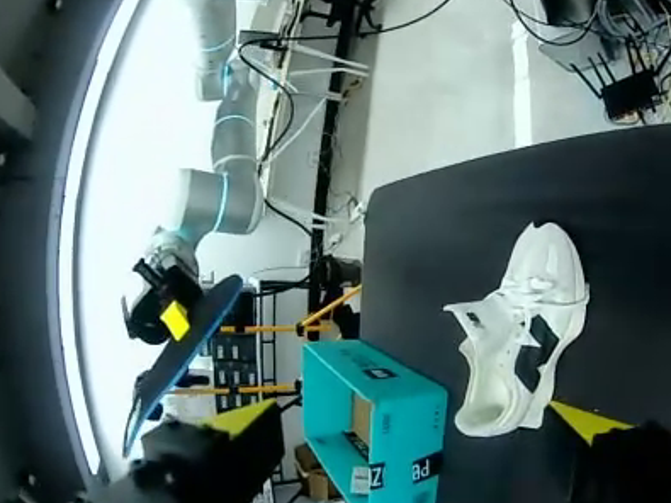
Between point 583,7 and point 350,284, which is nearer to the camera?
point 583,7

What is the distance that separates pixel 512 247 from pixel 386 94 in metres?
2.415

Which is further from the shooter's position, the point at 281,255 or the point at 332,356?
the point at 281,255

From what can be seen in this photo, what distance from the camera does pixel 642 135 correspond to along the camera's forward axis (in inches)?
11.13

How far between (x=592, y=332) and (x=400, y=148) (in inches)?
84.29

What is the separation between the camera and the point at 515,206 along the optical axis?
0.477 m

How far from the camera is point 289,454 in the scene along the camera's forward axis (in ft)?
11.106

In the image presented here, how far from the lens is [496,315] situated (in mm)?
350

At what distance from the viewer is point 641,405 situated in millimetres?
257

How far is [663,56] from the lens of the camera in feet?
1.930

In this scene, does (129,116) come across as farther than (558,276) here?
Yes

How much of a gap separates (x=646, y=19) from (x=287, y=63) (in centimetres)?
270.0

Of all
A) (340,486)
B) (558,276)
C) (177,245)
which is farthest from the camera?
(340,486)

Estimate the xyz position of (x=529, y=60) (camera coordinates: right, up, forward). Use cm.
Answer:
(79.8, 87.7, 125.1)

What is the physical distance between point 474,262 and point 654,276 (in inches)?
12.06

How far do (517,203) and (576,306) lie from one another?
190 mm

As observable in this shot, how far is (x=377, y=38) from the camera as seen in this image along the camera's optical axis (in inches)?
110.46

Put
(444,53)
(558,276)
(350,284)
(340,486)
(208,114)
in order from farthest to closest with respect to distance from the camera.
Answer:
(208,114)
(350,284)
(444,53)
(340,486)
(558,276)

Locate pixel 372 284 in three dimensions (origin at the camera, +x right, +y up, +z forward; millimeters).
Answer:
(93, -83, 892)

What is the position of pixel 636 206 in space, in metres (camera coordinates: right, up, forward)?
(0.330, 0.060, 0.295)

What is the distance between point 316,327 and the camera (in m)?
2.814

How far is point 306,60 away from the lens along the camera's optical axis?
3.128 meters

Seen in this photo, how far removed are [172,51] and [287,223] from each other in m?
2.174
